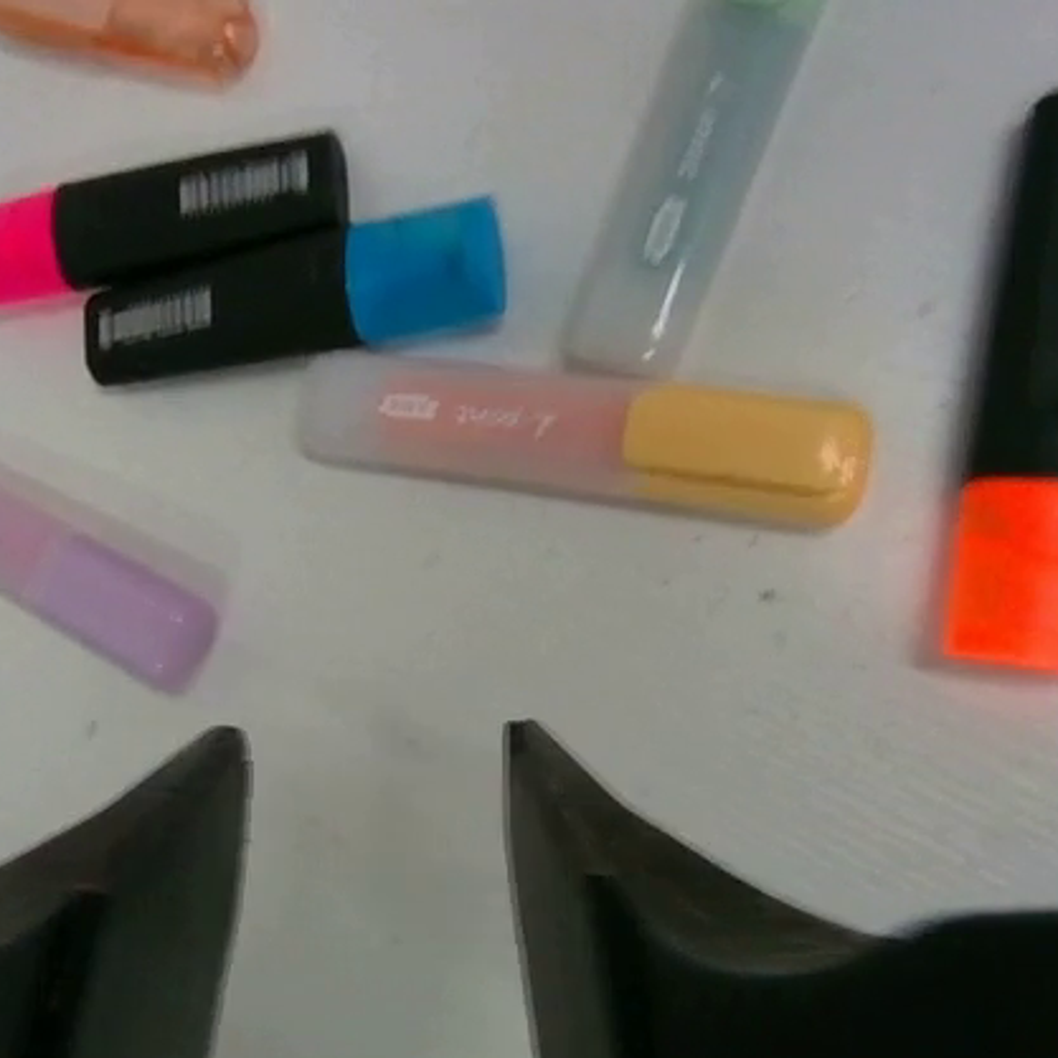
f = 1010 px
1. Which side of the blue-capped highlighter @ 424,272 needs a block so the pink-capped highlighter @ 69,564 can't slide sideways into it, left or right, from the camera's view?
left
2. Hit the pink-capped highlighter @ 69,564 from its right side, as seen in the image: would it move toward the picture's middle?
no
